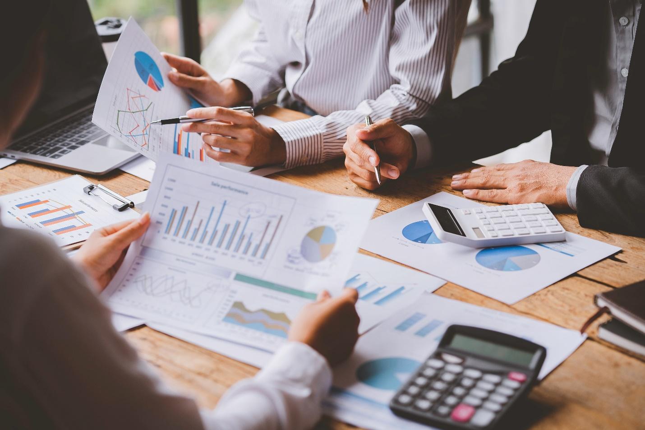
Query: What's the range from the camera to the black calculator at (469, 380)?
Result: Roughly 0.89 m.
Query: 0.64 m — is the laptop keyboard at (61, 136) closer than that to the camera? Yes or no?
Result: no
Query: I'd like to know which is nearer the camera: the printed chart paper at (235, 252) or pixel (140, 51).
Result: The printed chart paper at (235, 252) is nearer the lens.
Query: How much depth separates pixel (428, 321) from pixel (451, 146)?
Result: Roughly 0.37 m farther from the camera.
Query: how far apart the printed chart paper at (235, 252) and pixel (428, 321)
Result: Estimated: 0.24 m.
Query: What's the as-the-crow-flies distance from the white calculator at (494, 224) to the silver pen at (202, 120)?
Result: Approximately 0.46 m.
